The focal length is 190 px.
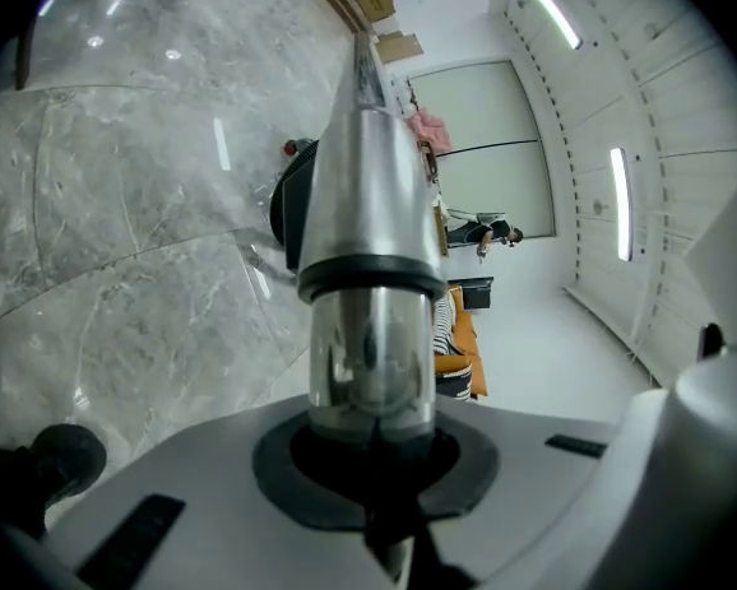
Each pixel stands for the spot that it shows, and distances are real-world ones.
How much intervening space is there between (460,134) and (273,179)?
379.5cm

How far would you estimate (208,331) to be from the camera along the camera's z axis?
13.41 inches

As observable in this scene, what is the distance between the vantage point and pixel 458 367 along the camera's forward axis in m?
1.35

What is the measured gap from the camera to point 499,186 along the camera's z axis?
109.86 inches

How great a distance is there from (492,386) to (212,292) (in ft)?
7.95

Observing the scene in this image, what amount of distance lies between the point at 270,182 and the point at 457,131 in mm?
3817

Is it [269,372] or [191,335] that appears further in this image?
[269,372]

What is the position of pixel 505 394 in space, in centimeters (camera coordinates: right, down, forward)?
(141.9, 103.2, 163.3)

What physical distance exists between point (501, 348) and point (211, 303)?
2913mm

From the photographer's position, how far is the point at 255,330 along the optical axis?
45.6 cm

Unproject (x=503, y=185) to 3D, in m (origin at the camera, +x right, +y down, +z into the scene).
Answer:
(2.396, -1.943, 2.756)

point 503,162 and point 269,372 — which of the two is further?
point 503,162

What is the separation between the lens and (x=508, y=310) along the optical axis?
2.93m

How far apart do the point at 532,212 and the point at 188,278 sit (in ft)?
14.38

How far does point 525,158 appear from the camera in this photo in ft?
7.90

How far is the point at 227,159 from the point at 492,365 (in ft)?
9.11

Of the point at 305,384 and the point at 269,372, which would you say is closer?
the point at 269,372

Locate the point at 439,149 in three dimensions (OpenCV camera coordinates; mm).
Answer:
(1200, -2445, 2690)

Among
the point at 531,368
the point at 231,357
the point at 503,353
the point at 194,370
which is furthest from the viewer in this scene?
the point at 503,353

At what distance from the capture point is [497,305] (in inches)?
124.54

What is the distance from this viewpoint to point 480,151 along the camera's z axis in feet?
8.73

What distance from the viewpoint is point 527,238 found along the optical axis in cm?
289.1

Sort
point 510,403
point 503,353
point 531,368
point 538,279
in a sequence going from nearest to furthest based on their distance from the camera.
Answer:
point 510,403
point 531,368
point 503,353
point 538,279
